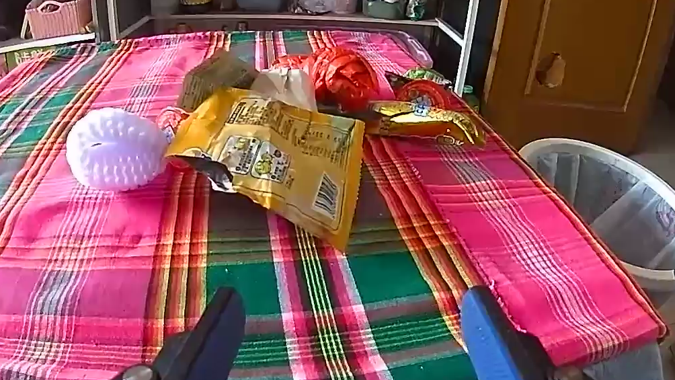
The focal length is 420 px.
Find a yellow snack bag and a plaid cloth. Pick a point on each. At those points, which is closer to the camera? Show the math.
Yellow snack bag: at (295, 161), depth ≈ 23.7 cm
Plaid cloth: at (97, 294), depth ≈ 18.1 cm
Compare the depths: 18.1 < 23.7
Answer: plaid cloth
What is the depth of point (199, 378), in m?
0.078
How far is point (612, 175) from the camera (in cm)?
46.6
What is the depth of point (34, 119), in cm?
33.2
